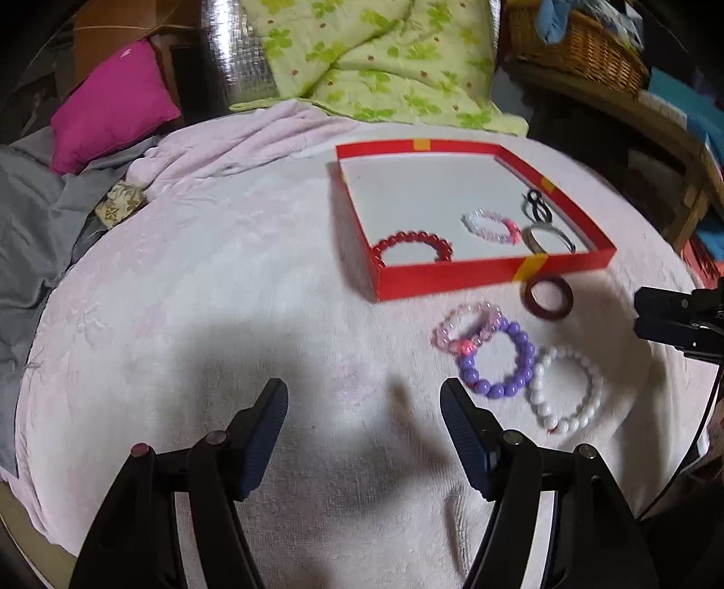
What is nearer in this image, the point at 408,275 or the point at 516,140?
the point at 408,275

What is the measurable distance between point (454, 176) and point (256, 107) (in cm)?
55.9

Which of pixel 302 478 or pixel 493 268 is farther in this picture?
pixel 493 268

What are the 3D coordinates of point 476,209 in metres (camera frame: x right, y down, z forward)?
(0.122, -0.108, 0.264)

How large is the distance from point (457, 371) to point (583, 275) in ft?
0.592

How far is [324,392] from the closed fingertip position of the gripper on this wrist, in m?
0.034

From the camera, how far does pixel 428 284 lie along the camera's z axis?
0.188 m

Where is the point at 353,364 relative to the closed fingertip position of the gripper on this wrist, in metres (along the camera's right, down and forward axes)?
(-0.005, -0.003, 0.035)

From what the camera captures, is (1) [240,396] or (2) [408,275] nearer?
(1) [240,396]

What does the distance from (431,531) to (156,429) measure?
0.177m

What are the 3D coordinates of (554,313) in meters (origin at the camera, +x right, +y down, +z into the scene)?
(0.150, 0.002, 0.178)

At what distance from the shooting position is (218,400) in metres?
0.150

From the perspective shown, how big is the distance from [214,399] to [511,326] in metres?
0.202

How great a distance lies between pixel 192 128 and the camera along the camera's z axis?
44.6 cm

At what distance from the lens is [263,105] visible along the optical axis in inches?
20.61

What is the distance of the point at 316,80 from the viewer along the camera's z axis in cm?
61.8

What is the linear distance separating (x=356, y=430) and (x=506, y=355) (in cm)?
10.7

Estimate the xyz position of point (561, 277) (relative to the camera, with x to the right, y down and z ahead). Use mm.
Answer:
(175, -29, 196)

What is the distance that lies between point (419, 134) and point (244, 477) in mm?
601

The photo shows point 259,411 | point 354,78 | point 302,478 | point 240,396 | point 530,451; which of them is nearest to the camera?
point 530,451

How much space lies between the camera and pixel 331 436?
0.456 feet

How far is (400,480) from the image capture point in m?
0.124

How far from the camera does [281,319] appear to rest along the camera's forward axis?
18.9 cm

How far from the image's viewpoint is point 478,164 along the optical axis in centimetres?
34.3

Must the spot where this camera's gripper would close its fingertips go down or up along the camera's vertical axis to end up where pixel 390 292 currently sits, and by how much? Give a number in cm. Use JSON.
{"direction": "up", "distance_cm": 4.7}

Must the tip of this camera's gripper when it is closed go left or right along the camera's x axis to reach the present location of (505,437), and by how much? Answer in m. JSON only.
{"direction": "right", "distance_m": 0.045}

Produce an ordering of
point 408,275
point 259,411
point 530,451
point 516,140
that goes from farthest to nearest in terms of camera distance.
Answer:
point 516,140 > point 408,275 > point 259,411 > point 530,451
